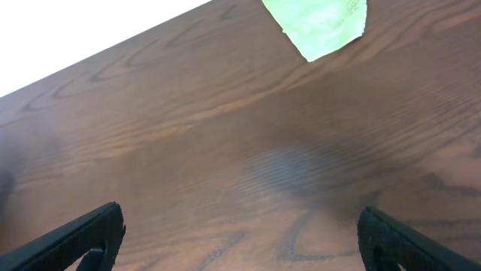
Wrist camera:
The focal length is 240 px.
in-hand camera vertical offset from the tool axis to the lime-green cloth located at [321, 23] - 2.8 inches up
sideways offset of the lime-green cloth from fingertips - 5.4 inches to the right
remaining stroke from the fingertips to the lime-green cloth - 15.0 inches
